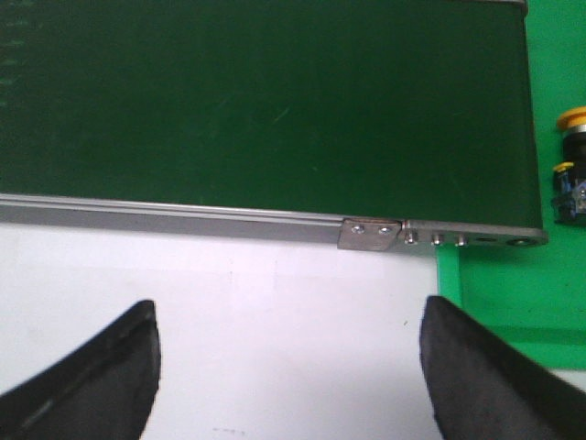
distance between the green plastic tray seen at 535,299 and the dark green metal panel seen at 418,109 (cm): 15.1
